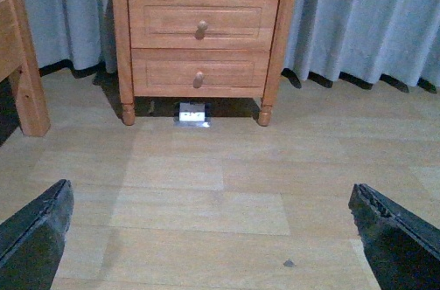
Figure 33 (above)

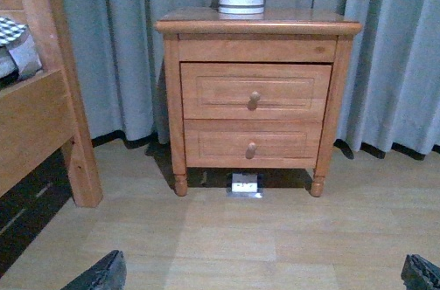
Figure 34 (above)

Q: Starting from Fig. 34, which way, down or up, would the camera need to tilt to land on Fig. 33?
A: down
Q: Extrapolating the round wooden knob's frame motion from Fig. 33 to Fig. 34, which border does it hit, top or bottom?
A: bottom
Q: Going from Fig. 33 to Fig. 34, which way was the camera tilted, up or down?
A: up
